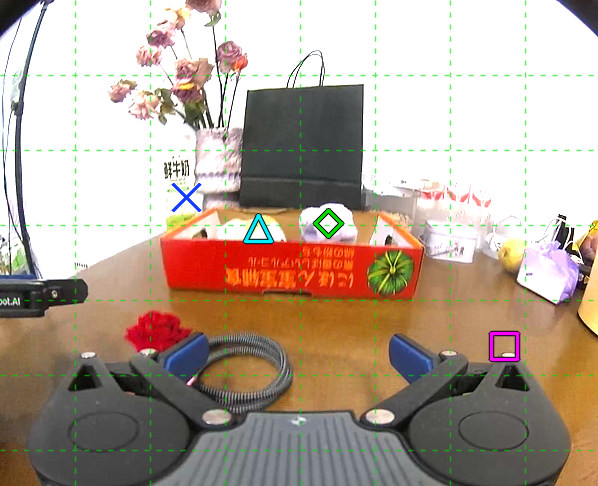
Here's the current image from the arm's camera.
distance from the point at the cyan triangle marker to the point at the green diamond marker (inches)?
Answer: approximately 6.3 inches
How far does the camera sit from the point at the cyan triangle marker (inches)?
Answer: approximately 18.0 inches
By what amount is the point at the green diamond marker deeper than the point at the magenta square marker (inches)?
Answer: approximately 4.0 inches
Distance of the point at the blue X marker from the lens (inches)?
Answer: approximately 22.4 inches
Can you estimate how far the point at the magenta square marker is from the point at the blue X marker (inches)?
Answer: approximately 24.7 inches
